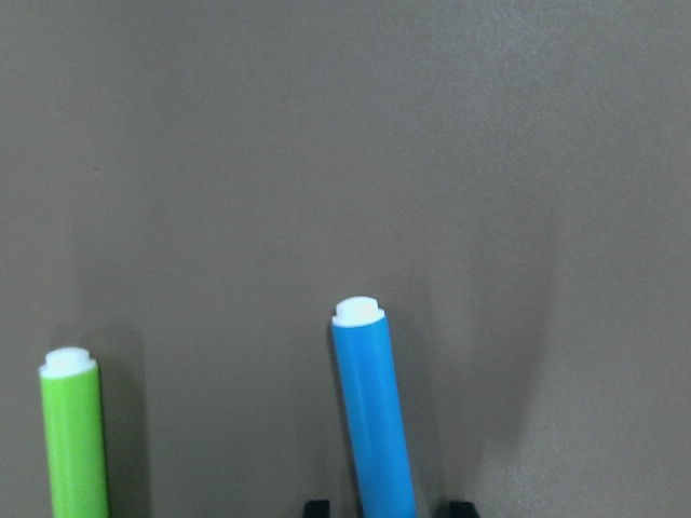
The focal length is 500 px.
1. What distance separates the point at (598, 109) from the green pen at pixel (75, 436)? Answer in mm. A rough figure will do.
181 mm
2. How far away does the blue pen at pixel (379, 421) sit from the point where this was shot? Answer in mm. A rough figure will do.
142 mm
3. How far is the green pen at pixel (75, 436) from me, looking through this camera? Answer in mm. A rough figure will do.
148 mm
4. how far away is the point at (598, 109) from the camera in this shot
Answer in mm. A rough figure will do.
143 mm
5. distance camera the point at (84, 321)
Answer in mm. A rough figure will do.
157 mm
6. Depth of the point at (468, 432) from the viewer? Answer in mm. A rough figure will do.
153 mm
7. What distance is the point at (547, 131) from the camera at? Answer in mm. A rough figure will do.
144 mm
